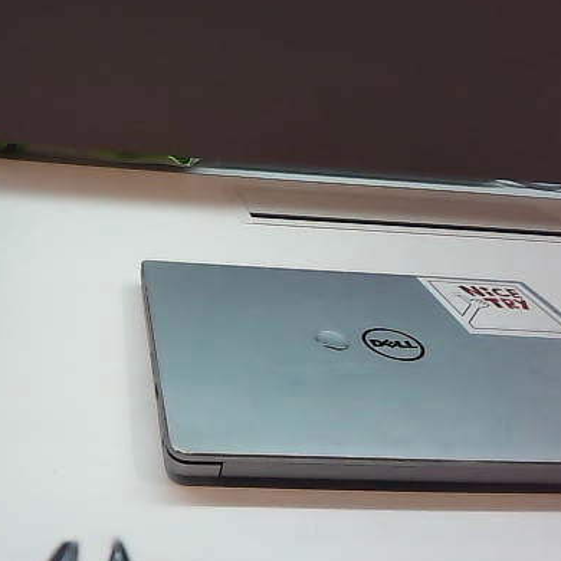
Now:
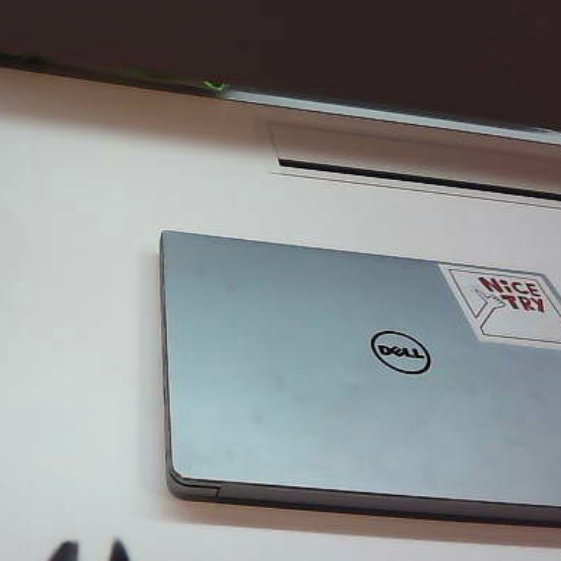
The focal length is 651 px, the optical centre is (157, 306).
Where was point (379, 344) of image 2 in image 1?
[370, 338]
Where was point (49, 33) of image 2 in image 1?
[23, 121]
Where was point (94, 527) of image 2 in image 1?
[90, 517]
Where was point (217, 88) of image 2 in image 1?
[185, 164]
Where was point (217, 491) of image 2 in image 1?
[220, 468]
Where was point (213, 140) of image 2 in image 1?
[185, 201]
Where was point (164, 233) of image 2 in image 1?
[145, 263]
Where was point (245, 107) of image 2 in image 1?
[211, 178]
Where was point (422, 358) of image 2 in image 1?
[415, 348]
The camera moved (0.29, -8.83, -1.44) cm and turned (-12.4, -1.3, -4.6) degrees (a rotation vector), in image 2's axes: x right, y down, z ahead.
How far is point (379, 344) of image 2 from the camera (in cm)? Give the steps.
Same point in image 1: (370, 338)
Lens distortion: small
Corrected for the turn = (370, 338) rotated by (12.4, 1.3, 4.6) degrees = (391, 214)
Parallax in y = 214 - 344 = -130 px
Pixels from centre = 214 - 306 = -92 px
Depth = (focal length × move down - pixels from centre × move ahead) / parallax = (651 × (-8.83) - (-92) × (-1.44)) / (-130) = (-5748.33 - 132.48) / (-130) = -5880.81 / (-130) = 45.2 cm
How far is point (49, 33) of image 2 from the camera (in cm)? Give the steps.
Same point in image 1: (23, 121)
Lens distortion: small
Corrected for the turn = (23, 121) rotated by (12.4, 1.3, 4.6) degrees = (49, -54)
Parallax in y = -54 - 33 = -87 px
Pixels from centre = -54 - 306 = -360 px
Depth = (focal length × move down - pixels from centre × move ahead) / parallax = (651 × (-8.83) - (-360) × (-1.44)) / (-87) = (-5748.33 - 518.4) / (-87) = -6266.73 / (-87) = 72.0 cm
